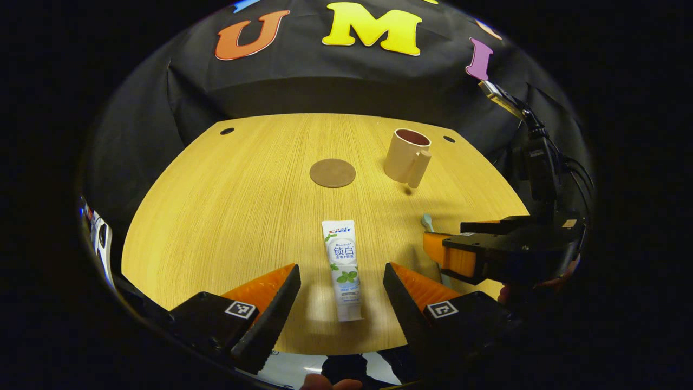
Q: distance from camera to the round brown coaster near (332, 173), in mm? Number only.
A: 329
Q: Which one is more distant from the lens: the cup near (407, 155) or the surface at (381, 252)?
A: cup near (407, 155)
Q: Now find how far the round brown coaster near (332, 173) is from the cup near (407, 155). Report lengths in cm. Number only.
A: 14.5
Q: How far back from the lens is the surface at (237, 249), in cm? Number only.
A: 20.2
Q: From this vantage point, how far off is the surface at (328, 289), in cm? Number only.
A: 18.5
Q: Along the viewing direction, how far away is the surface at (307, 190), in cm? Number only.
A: 29.5
